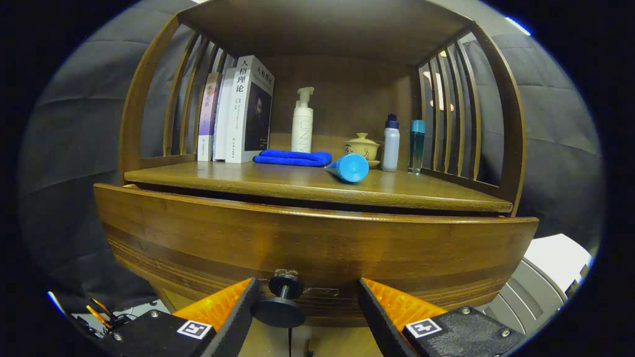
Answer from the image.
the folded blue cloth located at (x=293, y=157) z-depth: 38 cm.
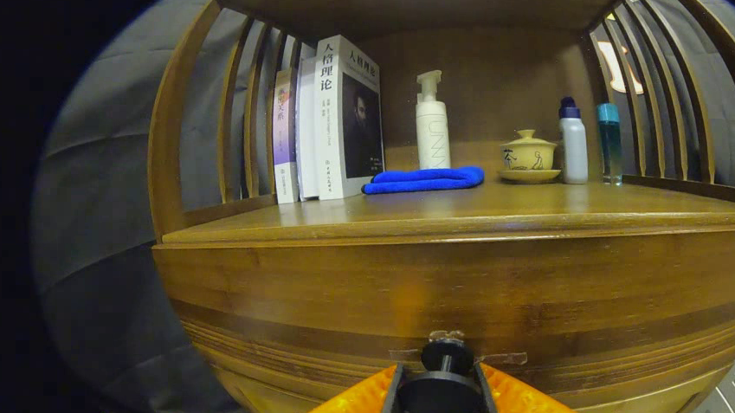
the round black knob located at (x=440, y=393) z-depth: 9 cm.
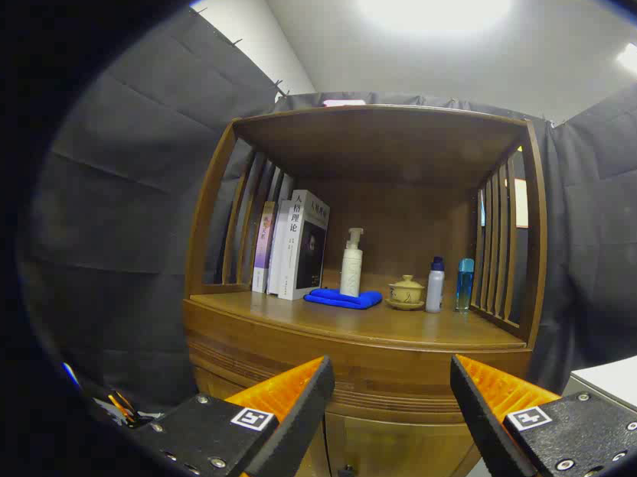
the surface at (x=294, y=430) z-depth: 7 cm.
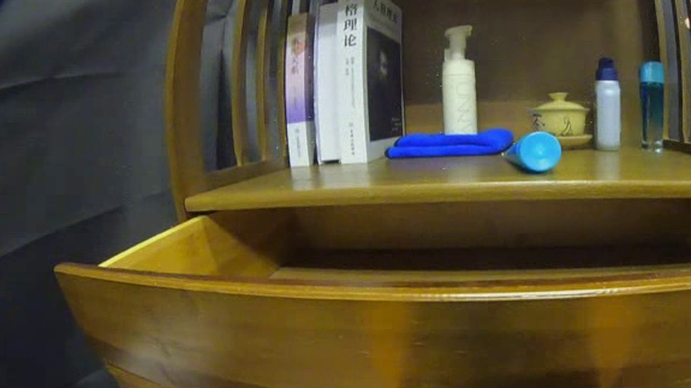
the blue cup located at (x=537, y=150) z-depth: 26 cm.
